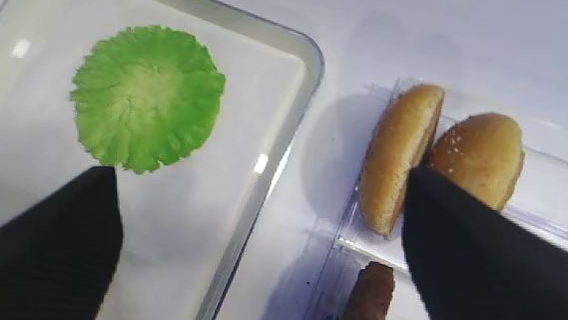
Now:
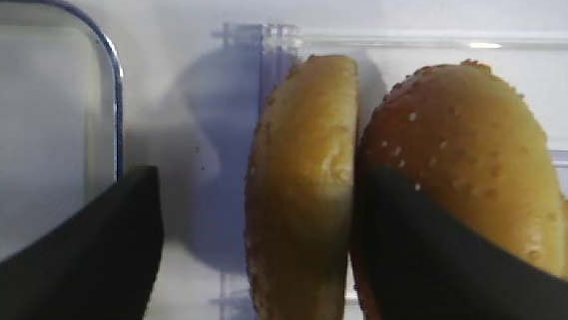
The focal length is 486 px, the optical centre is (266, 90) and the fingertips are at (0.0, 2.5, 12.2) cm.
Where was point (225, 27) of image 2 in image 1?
[372, 85]
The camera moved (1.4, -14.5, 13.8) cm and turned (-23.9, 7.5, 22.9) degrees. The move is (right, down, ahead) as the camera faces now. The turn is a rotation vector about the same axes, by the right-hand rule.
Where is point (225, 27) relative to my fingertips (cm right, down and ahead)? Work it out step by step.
In image 1: (372, 85)
Lens distortion: small
Corrected for the turn = (372, 85) rotated by (23.9, -7.5, -22.9) degrees = (261, -157)
Parallax in y = -157 - 27 = -184 px
Pixels from centre = -157 - 90 = -247 px
Depth = (focal length * move down - pixels from centre * move ahead) / parallax = (486 * (-14.5) - (-247) * 13.8) / (-184) = (-7047 - (-3408.6)) / (-184) = -3638.4 / (-184) = 19.8 cm
Right of the camera = (x - centre x) * depth / focal length = (225 - 266) * 19.8 / 486 = -1.7 cm
Down from the camera = (y - centre y) * depth / focal length = (27 - 90) * 19.8 / 486 = -2.6 cm
From the fingertips = (right, down, depth) - fingertips = (-1.7, -2.6, 19.8) - (0.0, 2.5, 12.2) = (-1.7, -5.1, 7.6) cm
Would the fingertips close on that exact spot? no
